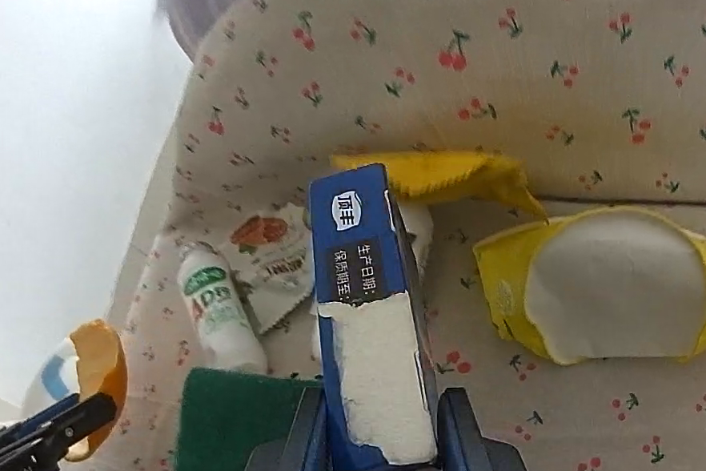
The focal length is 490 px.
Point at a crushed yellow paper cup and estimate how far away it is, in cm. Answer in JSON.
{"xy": [607, 279], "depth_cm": 18.0}
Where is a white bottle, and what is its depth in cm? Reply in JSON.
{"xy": [206, 287], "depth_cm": 29.6}
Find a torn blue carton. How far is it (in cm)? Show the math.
Position in the image: (363, 251)
Opposite edges: (319, 326), (423, 317)
Size in the image = sqrt((423 - 319)^2 + (326 - 317)^2) = 104 px
True size: about 2.6 cm
Distance from the camera = focal length * true size / size in the image = 490 * 2.6 / 104 = 12.2 cm
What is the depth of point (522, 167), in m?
0.241
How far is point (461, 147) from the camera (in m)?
0.244
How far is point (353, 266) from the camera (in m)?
0.127
